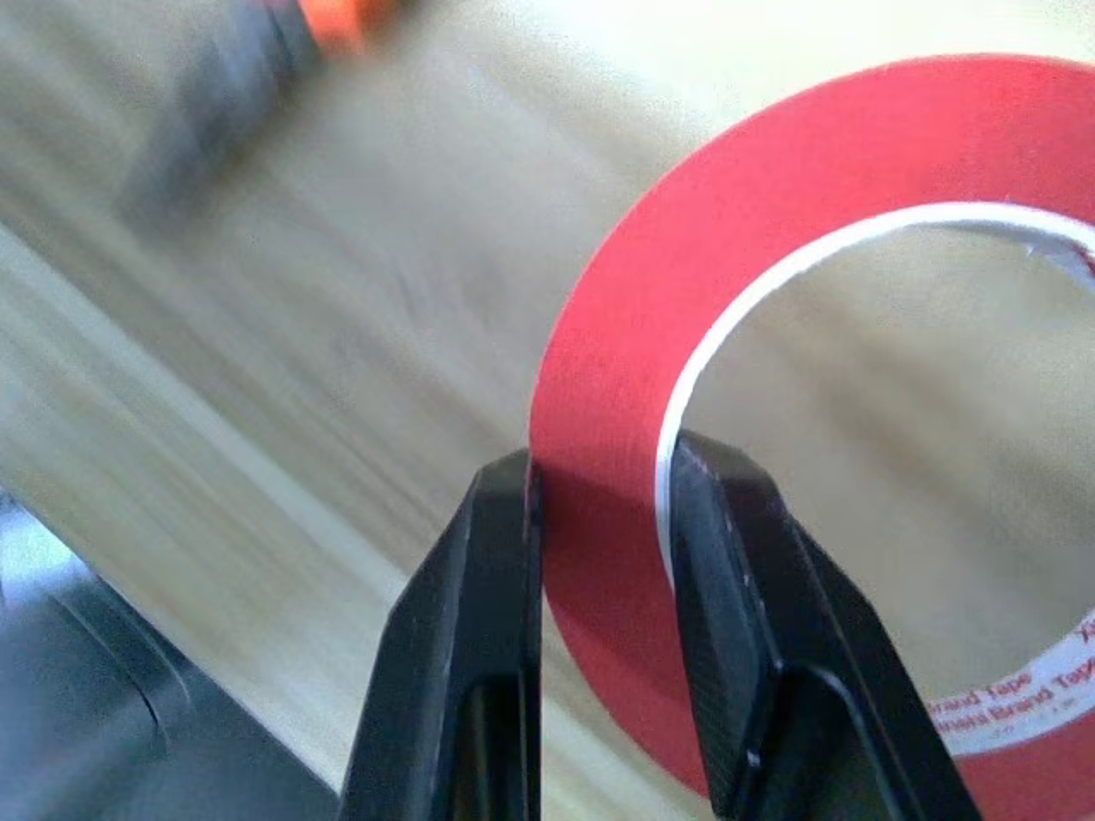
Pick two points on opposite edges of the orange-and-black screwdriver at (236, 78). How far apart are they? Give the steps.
Real span ≈ 2.5 cm
Opposite edges: (204, 44), (270, 115)
Apparent span = √((270 - 204)² + (115 - 44)²) = 97 px
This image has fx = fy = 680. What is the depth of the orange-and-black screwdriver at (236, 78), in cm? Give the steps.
Distance from the camera = focal length × real span / apparent span = 680 × 2.5 / 97 = 17.5 cm
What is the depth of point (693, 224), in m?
0.093
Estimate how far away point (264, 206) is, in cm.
17.8
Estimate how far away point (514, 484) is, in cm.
8.2
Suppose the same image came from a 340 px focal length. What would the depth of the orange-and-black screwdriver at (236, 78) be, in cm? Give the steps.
Distance from the camera = focal length × real span / apparent span = 340 × 2.5 / 97 = 8.8 cm
